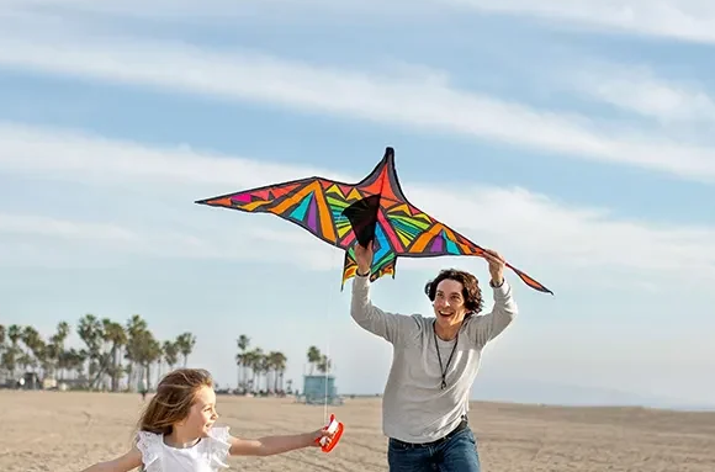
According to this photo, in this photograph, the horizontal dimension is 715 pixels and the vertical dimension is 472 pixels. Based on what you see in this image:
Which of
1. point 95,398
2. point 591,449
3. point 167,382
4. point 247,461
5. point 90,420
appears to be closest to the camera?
point 167,382

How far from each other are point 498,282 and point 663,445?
72.0 ft

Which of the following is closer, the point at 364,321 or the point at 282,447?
the point at 282,447

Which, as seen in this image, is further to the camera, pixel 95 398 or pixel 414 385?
pixel 95 398

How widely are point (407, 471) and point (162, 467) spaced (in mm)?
1626

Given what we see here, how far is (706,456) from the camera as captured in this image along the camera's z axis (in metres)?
21.1

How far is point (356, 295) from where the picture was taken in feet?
18.2

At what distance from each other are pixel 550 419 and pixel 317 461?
29950 mm

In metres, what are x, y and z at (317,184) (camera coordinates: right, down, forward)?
(-0.24, -0.30, 5.85)

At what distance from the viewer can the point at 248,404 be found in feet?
224

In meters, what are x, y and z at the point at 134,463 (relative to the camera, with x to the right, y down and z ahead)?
(-0.97, 0.99, 4.27)

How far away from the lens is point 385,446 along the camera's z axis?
23.0m

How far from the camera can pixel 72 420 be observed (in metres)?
32.8

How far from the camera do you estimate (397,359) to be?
5.51 m

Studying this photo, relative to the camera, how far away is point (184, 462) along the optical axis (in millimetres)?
4277

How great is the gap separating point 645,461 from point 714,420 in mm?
31281

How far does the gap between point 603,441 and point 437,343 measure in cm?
2323

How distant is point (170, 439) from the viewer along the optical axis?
4351mm

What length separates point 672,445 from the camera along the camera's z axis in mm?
25665

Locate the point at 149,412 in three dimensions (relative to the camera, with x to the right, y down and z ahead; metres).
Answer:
(-0.92, 0.78, 4.34)

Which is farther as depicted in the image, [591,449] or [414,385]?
[591,449]

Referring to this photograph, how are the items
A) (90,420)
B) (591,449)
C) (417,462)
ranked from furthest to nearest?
(90,420) > (591,449) > (417,462)

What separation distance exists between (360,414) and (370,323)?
4707cm
